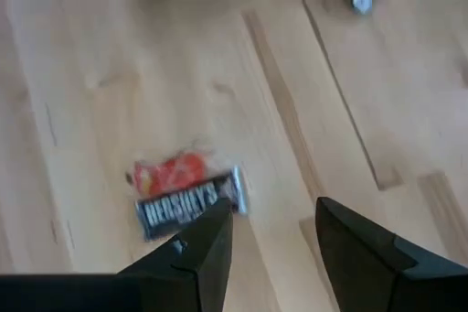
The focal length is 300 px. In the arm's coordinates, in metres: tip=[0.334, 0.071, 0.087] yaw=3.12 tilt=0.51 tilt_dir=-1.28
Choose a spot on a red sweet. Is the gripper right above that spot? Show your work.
Red sweet: pixel (182, 169)
Where the gripper would land: (293, 207)
Offset right in the picture: about -0.075 m
Offset up in the picture: about 0.026 m
Picture right, in the arm's axes = (cos(yaw), sin(yaw)) = (cos(3.12), sin(3.12)) = (-1.000, 0.022)
Picture up, in the arm's axes = (-sin(yaw), cos(yaw)) = (-0.022, -1.000)
Move = offset right * picture right + offset up * picture up = -0.075 * (-1.000, 0.022) + 0.026 * (-0.022, -1.000) = (0.074, -0.028) m
Target = tip + move = (0.334, 0.071) + (0.074, -0.028) = (0.408, 0.043) m
Distance to move = sqrt(0.074^2 + (-0.028)^2) = 0.079 m
Lined up (within 0.02 m)? 0.079 >= 0.02, so no
